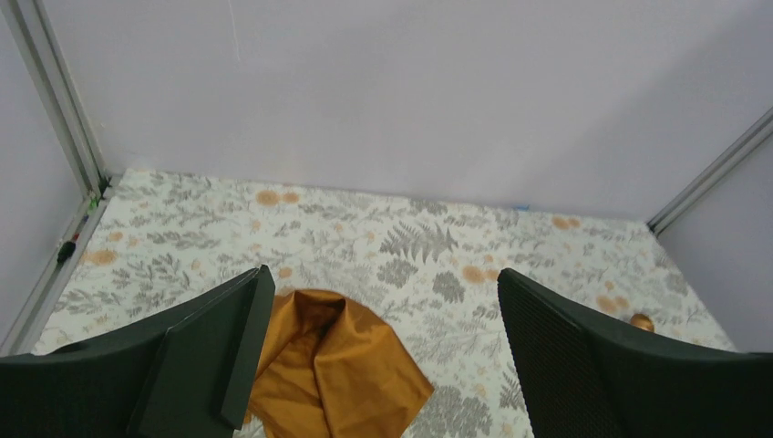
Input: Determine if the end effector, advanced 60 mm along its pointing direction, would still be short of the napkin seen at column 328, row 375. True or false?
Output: True
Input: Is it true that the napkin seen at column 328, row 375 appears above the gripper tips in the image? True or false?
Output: False
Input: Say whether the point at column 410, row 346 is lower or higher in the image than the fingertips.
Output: Lower
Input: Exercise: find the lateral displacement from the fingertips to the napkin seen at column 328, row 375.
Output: Left: 2.9 in
